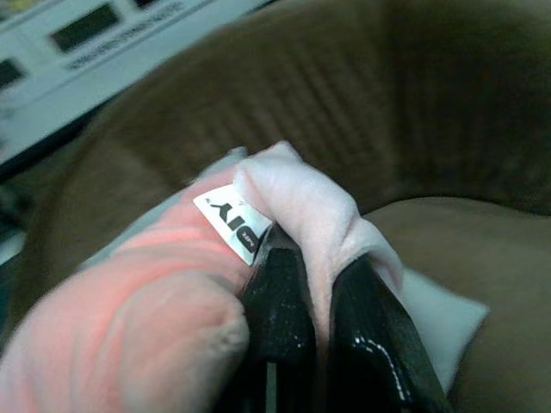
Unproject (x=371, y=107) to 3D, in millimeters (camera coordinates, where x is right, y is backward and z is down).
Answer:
(156, -576, -161)

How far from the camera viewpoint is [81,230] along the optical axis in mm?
481

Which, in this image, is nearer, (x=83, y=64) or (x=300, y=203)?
(x=300, y=203)

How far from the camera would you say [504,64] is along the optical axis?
0.463m

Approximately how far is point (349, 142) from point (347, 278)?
556mm

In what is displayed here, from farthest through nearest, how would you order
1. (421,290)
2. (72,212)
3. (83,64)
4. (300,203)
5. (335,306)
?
1. (83,64)
2. (72,212)
3. (421,290)
4. (300,203)
5. (335,306)

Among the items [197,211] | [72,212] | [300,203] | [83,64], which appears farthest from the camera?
[83,64]

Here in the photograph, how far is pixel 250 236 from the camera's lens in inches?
3.96

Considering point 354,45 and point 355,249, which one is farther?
point 354,45

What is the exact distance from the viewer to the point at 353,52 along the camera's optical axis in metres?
0.559

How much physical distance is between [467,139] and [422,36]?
0.167 meters

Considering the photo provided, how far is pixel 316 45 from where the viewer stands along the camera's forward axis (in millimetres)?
566

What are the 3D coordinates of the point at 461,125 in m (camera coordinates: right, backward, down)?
(0.278, -0.525, -0.122)

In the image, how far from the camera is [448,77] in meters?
0.509

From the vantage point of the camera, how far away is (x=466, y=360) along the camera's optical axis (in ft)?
1.321

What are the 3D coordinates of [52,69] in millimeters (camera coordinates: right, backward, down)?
(-587, -937, -363)

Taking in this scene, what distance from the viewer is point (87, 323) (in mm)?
74

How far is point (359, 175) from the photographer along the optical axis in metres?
0.621

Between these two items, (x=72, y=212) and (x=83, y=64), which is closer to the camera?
(x=72, y=212)

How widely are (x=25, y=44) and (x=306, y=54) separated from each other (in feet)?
2.572

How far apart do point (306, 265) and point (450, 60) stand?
541 millimetres

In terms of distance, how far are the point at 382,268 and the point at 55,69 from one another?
1.118 m

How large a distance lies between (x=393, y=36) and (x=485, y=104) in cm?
16.8
